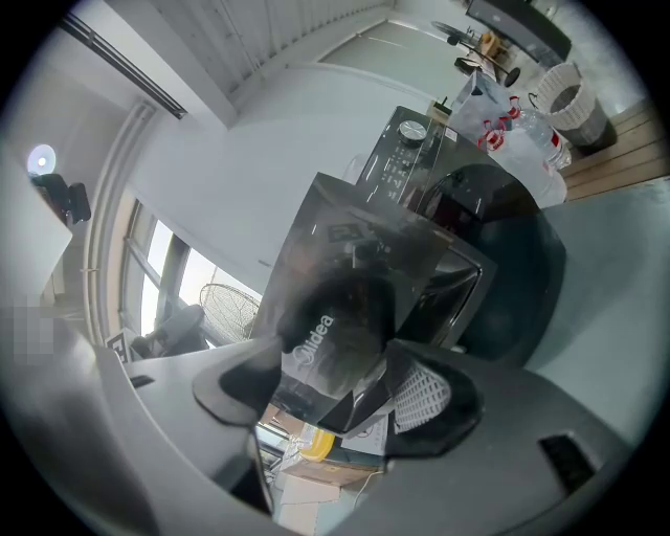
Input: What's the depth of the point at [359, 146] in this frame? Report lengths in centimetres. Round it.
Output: 107 cm
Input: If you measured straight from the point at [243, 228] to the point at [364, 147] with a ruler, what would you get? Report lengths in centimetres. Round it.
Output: 115 cm
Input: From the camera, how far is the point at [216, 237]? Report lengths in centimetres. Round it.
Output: 114 cm
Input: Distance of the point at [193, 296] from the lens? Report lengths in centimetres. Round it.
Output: 154 cm
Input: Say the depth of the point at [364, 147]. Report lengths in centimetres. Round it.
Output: 107 cm
